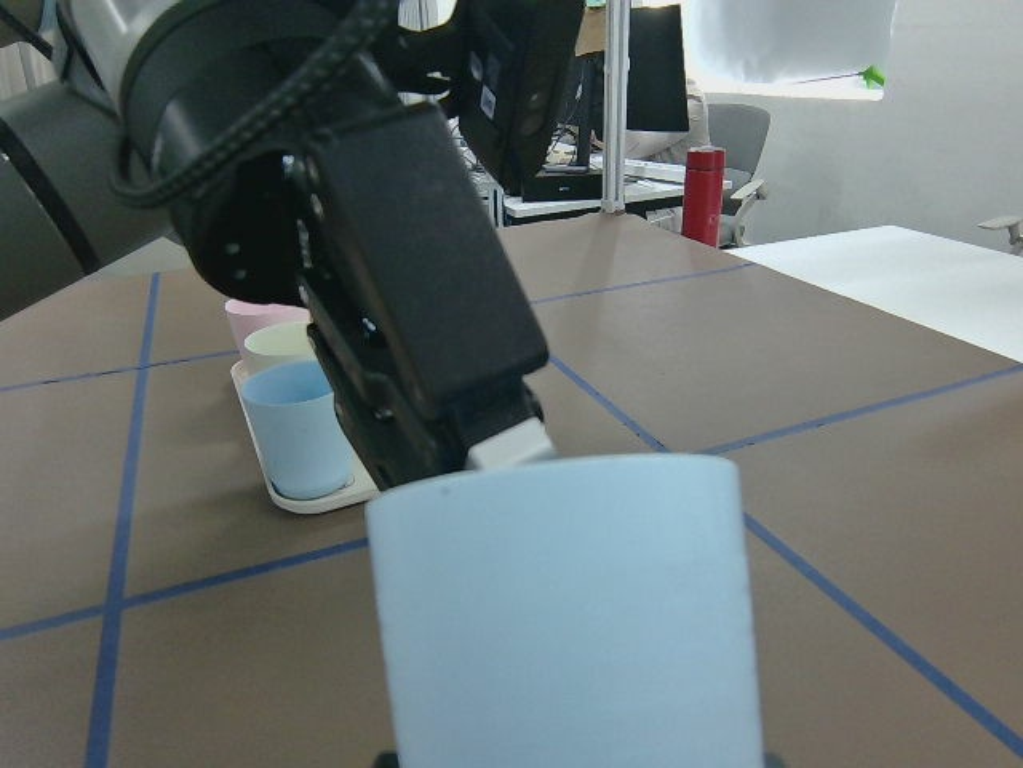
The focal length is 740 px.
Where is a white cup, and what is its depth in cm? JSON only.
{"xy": [566, 612], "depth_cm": 10.6}
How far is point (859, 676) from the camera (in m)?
0.378
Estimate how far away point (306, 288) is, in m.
0.209
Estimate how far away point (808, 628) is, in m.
0.409
